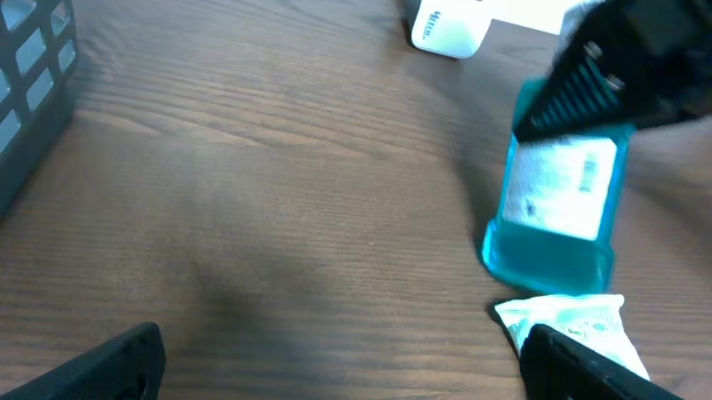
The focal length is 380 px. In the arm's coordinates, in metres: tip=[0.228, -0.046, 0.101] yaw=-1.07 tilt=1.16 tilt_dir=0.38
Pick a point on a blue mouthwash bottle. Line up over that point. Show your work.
Blue mouthwash bottle: pixel (546, 253)
Where the gripper would land: below the image
Error right in the image ≈ 0.152 m
Error up in the image ≈ 0.094 m
Image right, in the arm's axes = (cos(yaw), sin(yaw)) = (cos(-1.07), sin(-1.07)) = (0.480, -0.877)
Image up, in the arm's axes = (-sin(yaw), cos(yaw)) = (0.877, 0.480)
Move = error right · image right + error up · image up = 0.152 · (0.480, -0.877) + 0.094 · (0.877, 0.480) = (0.155, -0.088) m
Target = tip + move = (0.228, -0.046) + (0.155, -0.088) = (0.383, -0.134) m
Length of the move = √(0.155² + (-0.088)²) = 0.178 m
Lined up before moving (within 0.02 m)? 0.178 ≥ 0.02, so no
